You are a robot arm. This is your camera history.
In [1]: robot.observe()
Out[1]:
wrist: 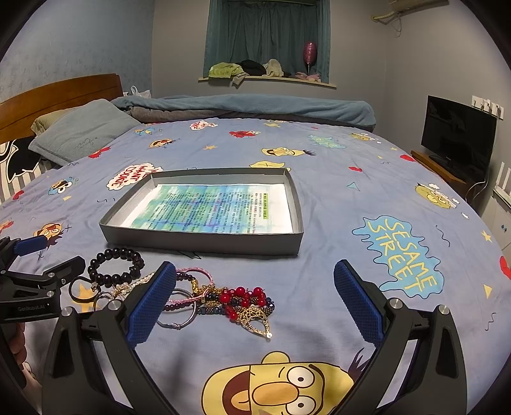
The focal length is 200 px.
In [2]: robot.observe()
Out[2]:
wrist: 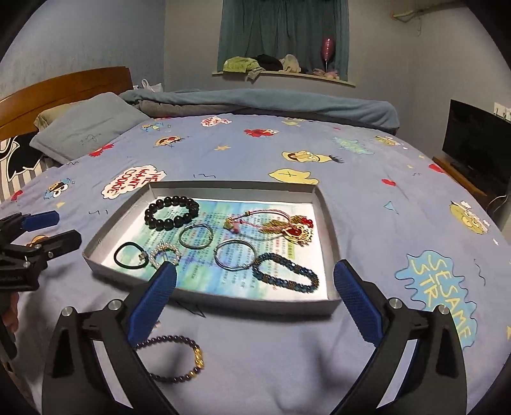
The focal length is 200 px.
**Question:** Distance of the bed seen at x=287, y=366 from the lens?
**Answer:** about 118 mm

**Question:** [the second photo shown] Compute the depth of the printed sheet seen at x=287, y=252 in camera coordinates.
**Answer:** about 228 mm

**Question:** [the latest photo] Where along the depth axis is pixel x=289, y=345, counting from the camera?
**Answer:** about 135 mm

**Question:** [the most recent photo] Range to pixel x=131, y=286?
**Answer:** about 173 mm

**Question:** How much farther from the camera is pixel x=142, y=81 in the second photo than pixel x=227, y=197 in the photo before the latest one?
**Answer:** 1140 mm

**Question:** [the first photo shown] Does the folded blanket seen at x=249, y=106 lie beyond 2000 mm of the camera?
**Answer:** no

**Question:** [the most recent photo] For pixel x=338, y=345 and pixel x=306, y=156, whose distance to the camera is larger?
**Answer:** pixel x=306, y=156

